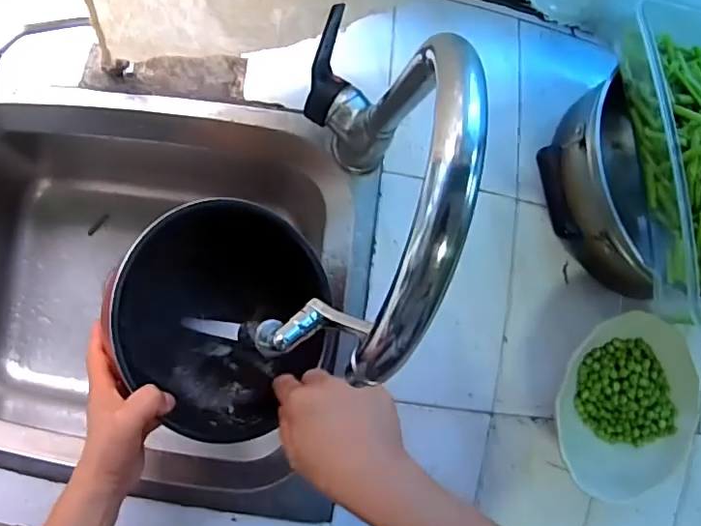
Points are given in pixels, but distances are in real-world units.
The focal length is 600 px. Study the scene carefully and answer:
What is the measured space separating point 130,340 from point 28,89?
0.295 m

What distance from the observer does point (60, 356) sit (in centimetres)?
73.1

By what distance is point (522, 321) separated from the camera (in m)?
0.617

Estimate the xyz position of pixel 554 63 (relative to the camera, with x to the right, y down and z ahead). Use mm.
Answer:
(257, -245, 676)

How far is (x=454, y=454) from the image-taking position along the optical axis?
23.52 inches

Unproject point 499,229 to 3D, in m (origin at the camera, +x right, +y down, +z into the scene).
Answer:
(0.159, -0.037, 0.623)

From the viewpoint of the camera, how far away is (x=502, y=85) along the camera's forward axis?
65.0 cm

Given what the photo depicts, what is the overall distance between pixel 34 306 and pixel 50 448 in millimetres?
264

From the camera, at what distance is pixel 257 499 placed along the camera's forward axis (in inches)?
21.60

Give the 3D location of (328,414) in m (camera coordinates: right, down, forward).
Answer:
(-0.013, 0.100, 0.388)

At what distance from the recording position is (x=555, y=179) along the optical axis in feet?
1.658

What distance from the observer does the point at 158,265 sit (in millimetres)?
555

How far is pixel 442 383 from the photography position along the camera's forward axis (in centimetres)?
61.2

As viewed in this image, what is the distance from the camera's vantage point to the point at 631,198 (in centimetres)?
64.3
